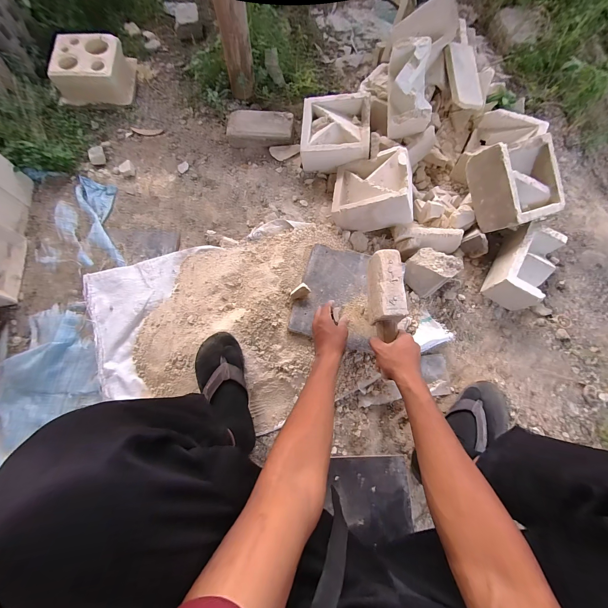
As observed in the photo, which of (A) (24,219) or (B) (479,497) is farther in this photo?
(A) (24,219)

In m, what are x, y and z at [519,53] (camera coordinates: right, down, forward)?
(0.768, -0.895, 0.965)

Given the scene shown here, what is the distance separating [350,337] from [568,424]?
1.782 feet

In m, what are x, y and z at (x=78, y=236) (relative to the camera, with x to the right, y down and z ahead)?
(-0.668, -0.201, 0.802)

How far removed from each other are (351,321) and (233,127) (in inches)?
28.69

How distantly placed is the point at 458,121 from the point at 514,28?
507 millimetres

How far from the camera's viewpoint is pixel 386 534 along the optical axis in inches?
18.25

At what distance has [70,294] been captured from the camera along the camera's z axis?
0.714 m

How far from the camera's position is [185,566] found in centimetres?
21.7

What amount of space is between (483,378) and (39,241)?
4.193 feet

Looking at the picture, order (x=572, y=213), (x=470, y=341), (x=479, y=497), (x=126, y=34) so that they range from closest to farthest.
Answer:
(x=479, y=497)
(x=470, y=341)
(x=572, y=213)
(x=126, y=34)

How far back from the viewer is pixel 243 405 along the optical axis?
573mm

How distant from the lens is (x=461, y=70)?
0.822 m

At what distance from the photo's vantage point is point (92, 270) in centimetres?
74.2

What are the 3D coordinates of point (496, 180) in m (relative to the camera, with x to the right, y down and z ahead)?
(0.471, -0.303, 0.662)

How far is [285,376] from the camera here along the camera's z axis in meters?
0.642

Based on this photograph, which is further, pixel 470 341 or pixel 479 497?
pixel 470 341

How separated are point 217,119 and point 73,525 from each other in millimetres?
1127

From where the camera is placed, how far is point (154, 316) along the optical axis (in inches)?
27.94

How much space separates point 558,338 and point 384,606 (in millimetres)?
723

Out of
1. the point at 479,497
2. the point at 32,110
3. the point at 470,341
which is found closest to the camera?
the point at 479,497

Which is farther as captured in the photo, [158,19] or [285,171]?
[158,19]

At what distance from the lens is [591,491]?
0.967 feet
